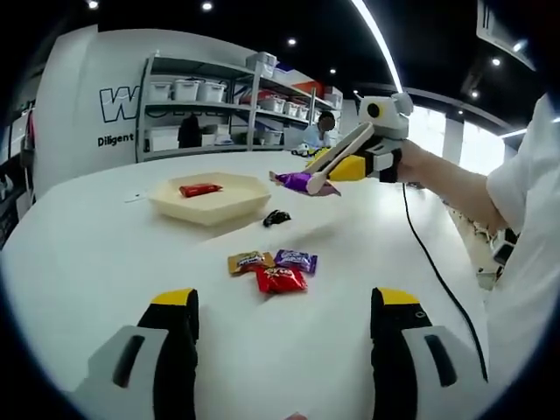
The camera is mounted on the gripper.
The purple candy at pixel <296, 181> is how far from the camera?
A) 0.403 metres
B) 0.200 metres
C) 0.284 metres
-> B
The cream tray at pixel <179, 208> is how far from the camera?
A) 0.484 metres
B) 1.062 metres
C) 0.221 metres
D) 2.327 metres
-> C
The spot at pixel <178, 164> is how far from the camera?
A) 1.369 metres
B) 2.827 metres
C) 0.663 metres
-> C
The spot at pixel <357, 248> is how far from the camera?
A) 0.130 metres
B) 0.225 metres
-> B
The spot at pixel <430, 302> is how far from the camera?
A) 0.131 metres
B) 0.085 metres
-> A
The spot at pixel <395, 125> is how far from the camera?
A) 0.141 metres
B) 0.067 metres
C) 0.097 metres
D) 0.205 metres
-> D
